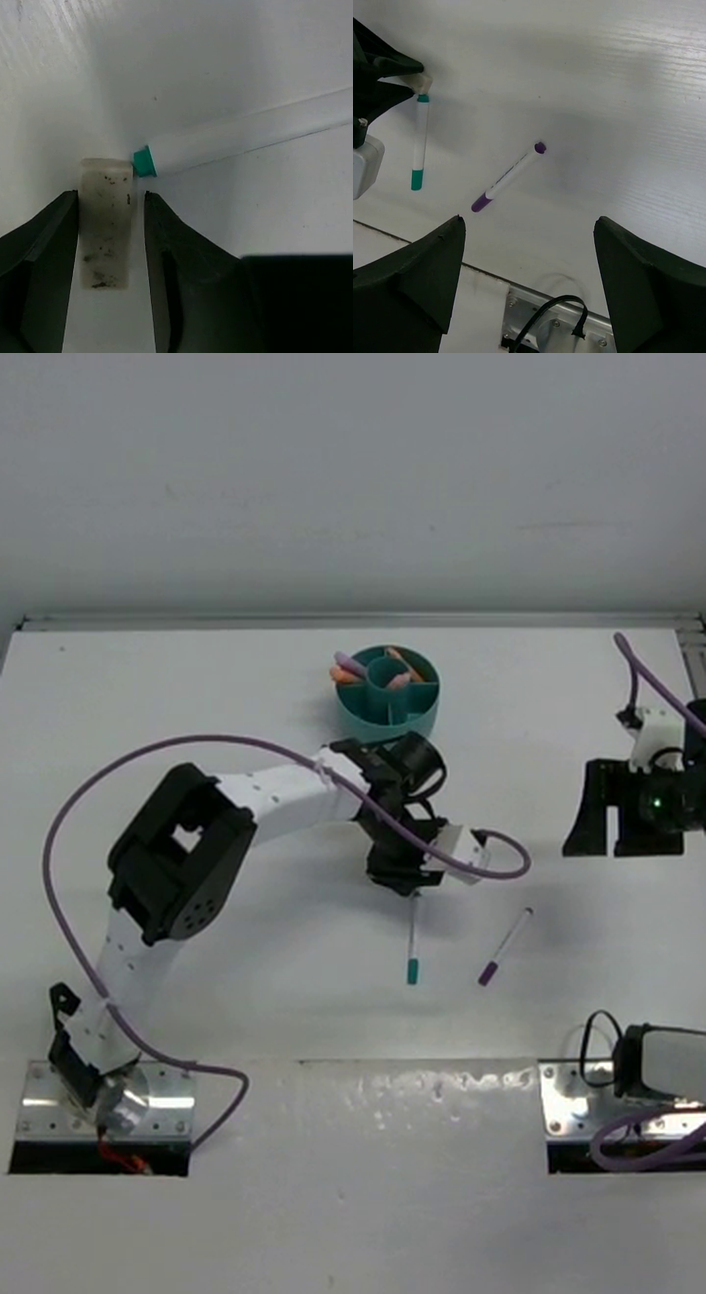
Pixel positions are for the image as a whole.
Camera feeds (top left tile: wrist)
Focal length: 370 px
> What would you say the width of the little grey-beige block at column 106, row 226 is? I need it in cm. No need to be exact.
Just about 2 centimetres.
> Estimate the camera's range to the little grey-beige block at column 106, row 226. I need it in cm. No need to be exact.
The camera is 14 centimetres from the little grey-beige block at column 106, row 226.
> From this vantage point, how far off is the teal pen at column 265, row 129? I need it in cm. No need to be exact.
14 centimetres or so.
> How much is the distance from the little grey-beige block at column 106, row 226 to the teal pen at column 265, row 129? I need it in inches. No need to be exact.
About 3 inches apart.
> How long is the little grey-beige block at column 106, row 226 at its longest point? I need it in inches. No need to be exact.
2 inches.
